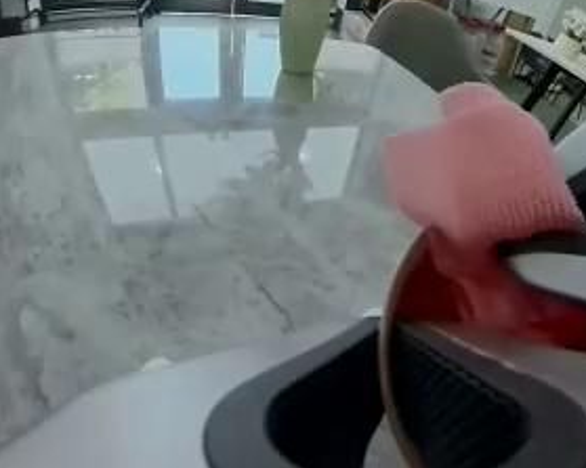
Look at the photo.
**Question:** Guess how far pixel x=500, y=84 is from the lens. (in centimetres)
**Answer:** 263.5 cm.

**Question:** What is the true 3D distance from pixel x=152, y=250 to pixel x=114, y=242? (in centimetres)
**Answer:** 2.6 cm.

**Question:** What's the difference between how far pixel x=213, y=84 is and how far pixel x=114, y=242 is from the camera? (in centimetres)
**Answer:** 12.9 cm.

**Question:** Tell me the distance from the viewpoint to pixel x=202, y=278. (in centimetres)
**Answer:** 18.6 cm.

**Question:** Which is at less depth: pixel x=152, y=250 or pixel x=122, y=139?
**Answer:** Pixel x=152, y=250.

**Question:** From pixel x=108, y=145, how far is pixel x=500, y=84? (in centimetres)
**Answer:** 365.6 cm.

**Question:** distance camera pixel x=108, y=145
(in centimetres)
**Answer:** 25.1 cm.

